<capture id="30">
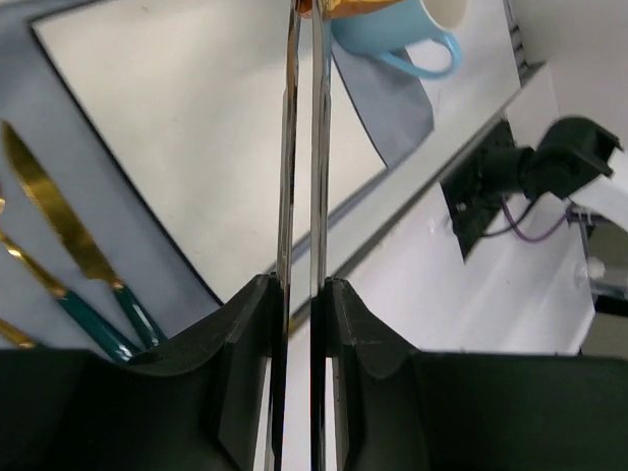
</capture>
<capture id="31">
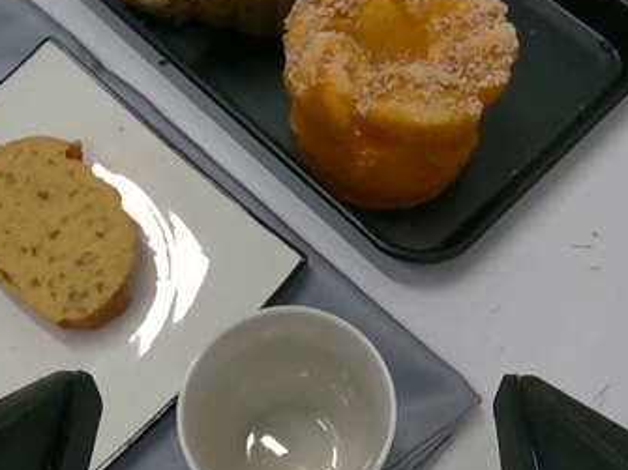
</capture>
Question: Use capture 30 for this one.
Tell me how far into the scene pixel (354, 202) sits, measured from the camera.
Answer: 39.2 centimeters.

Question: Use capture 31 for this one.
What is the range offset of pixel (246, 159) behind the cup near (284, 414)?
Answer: 8.7 centimeters.

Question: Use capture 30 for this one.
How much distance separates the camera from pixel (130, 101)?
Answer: 25.6 centimeters.

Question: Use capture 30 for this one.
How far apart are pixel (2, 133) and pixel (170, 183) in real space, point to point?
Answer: 9.5 centimeters.

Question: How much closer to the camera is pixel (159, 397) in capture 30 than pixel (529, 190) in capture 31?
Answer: 38.5 centimeters.

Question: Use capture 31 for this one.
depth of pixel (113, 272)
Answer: 37.3 centimeters.

